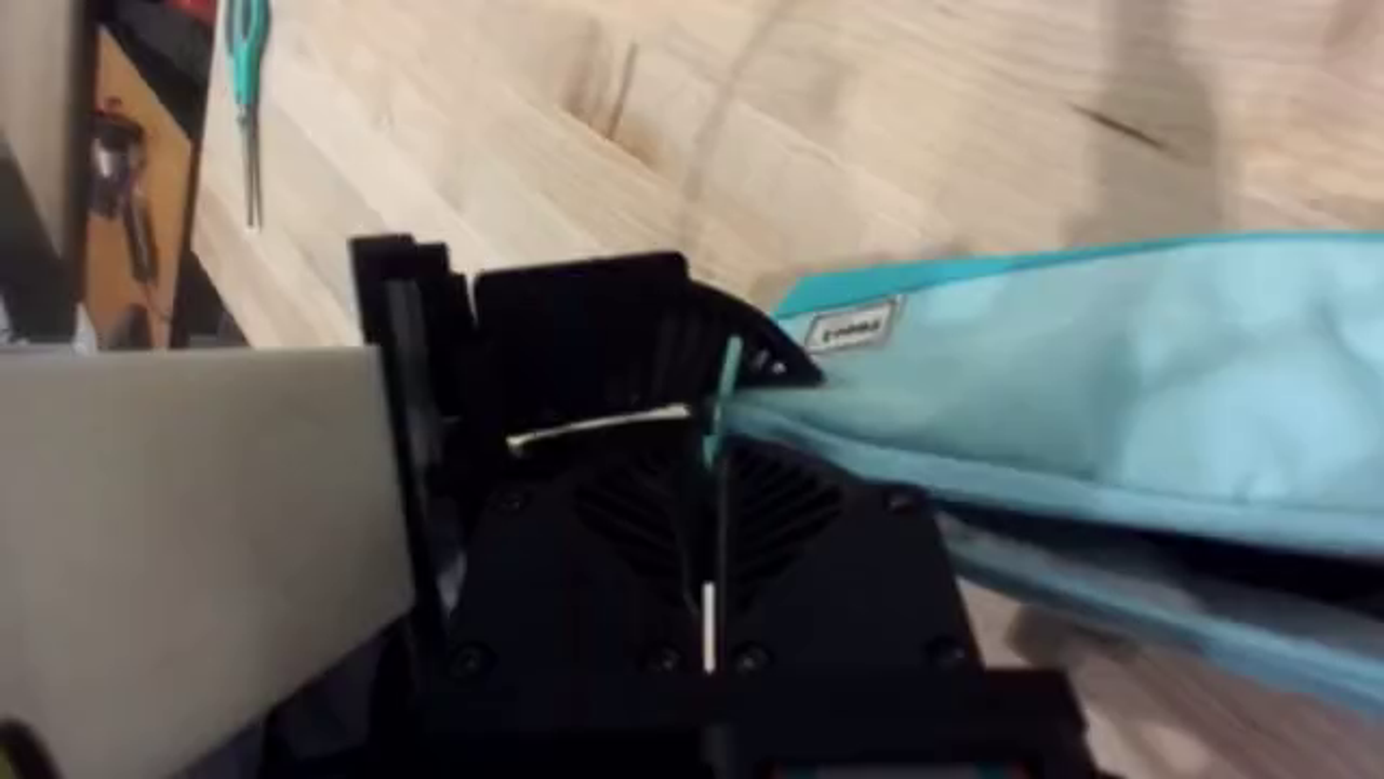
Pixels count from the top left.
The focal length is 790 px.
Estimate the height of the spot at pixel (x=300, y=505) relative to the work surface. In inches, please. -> It's 8.0 in up.
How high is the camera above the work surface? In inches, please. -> The camera is at 10.0 in.
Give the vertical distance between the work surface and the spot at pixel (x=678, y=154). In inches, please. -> It's 0.0 in up.
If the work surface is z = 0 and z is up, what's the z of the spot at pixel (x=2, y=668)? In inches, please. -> Its height is 9.6 in.
